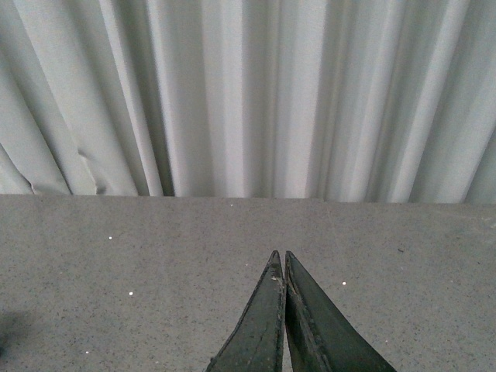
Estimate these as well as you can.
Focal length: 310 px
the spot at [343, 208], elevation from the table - 0 mm.
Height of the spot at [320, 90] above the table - 221 mm.
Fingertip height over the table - 285 mm.
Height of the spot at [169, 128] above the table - 151 mm.
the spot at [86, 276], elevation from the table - 0 mm.
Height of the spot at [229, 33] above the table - 316 mm.
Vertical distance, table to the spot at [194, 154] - 85 mm.
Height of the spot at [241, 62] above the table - 270 mm.
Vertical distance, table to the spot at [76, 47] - 300 mm.
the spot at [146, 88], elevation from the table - 222 mm.
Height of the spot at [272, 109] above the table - 174 mm.
